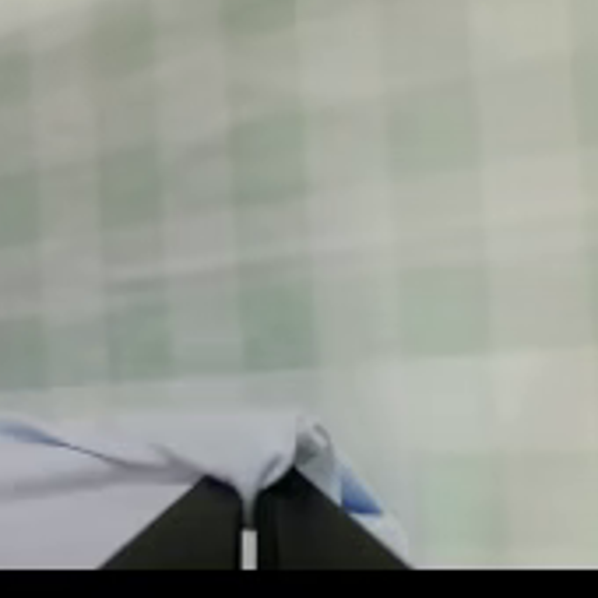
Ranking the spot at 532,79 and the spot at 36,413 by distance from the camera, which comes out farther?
spot at 36,413

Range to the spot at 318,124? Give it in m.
0.391

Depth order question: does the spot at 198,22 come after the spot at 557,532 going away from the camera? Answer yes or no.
Yes.

